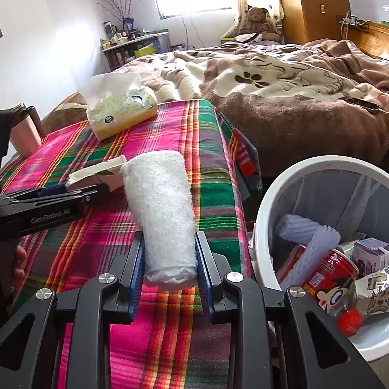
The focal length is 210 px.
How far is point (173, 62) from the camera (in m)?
1.16
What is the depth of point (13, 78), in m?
1.06
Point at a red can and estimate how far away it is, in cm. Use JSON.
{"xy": [329, 277], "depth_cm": 13.7}
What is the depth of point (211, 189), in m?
0.23
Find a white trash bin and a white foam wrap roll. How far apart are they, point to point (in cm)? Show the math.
White trash bin: pixel (266, 206), depth ≈ 18.8 cm
White foam wrap roll: pixel (163, 212), depth ≈ 11.5 cm
Difference across the image ≈ 10.0 cm
Depth difference = 18.8 − 11.5 = 7.3 cm
Straight-line distance = √(difference across the image² + depth difference²) = √(10.0² + 7.3²) = 12.4 cm
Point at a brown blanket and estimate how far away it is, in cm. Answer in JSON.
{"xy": [307, 103], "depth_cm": 45.1}
